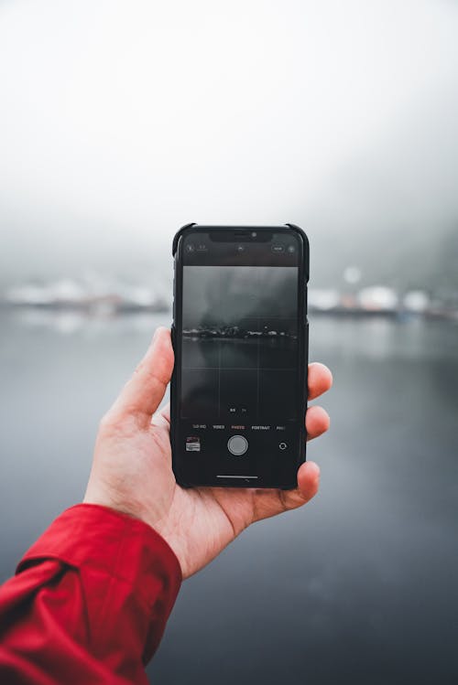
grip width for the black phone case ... 3.0 inches
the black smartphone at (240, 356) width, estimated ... 2.9 inches
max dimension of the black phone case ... 5.8 inches
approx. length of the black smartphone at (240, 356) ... 5.8 inches
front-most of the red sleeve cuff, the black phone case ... The red sleeve cuff
